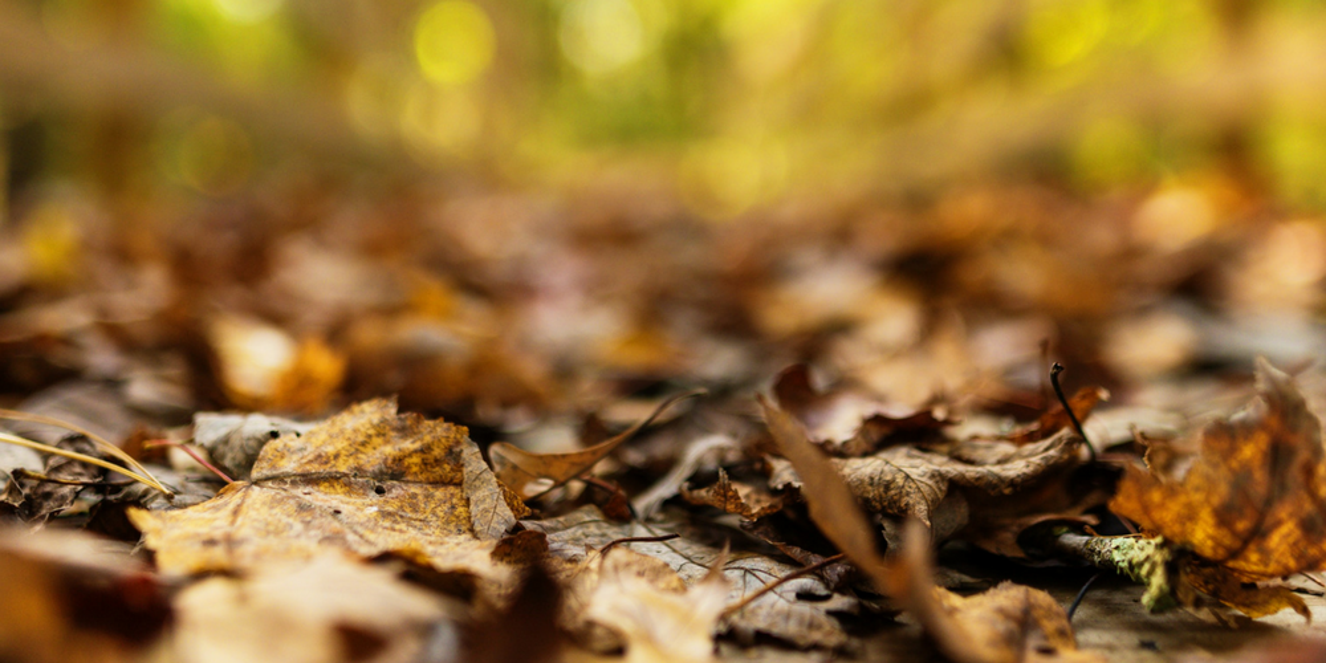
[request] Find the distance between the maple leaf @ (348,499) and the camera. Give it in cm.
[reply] 21
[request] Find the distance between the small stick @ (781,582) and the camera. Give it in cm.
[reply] 19
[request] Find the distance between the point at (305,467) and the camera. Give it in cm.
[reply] 21
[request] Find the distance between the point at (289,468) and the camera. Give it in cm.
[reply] 21
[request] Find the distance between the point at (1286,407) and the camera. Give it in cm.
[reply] 17
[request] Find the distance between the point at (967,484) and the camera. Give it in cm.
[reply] 22
